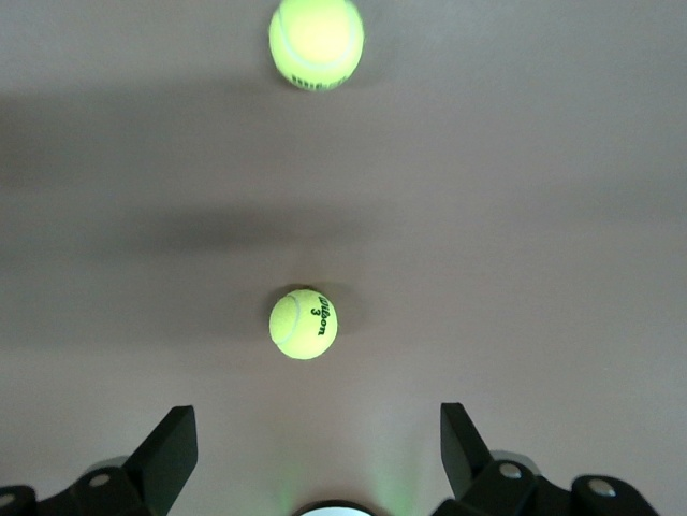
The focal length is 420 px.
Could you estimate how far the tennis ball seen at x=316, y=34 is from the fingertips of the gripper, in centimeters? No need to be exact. Around 24 centimeters, I'd say.
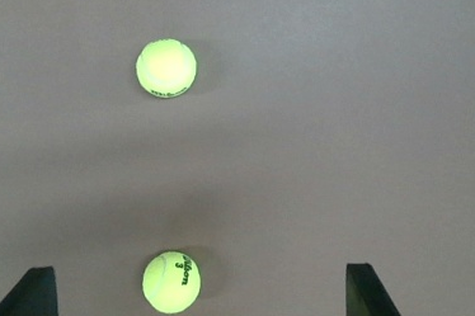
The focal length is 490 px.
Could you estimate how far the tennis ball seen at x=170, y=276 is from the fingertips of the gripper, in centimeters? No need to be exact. Around 42 centimeters, I'd say.
